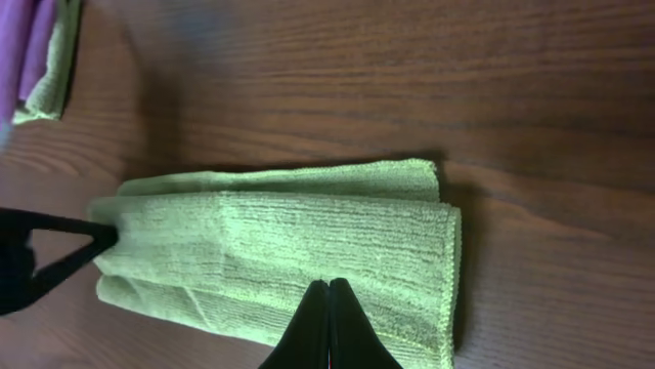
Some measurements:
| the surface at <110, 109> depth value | 340 mm |
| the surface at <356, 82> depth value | 211 mm |
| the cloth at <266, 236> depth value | 210 mm |
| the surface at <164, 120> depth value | 297 mm |
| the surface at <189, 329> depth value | 265 mm |
